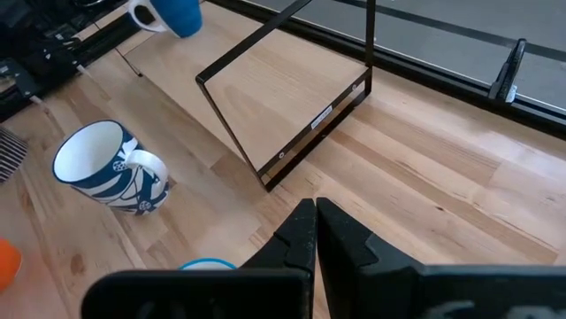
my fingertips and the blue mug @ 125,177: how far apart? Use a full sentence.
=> The separation between the fingertips and the blue mug @ 125,177 measures 27.2 cm.
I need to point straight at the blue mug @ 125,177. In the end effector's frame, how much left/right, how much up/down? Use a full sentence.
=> The alignment correction needed for the blue mug @ 125,177 in the end effector's frame is 18.7 cm to the left and 7.0 cm down.
